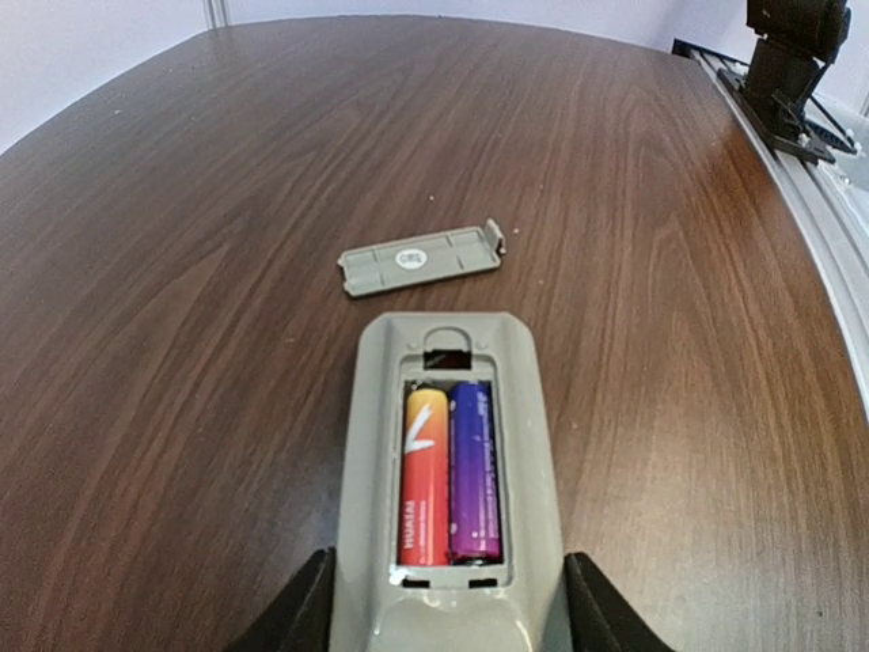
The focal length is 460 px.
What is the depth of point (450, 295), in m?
0.158
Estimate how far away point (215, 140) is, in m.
0.248
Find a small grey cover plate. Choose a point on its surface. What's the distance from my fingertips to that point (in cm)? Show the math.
Where the fingertips would meet: pixel (451, 576), depth: about 9.3 cm
Small grey cover plate: pixel (382, 268), depth: about 16.3 cm
Ahead = object depth - fingertip depth = 16.3 - 9.3 = 7.0 cm
Right of the fingertips: about -2.4 cm
Down from the fingertips: about -7.8 cm
Total distance = sqrt(ahead^2 + right^2 + down^2) = sqrt(7.0^2 + (-2.4)^2 + (-7.8)^2) = 10.8 cm
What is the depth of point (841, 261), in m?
0.182
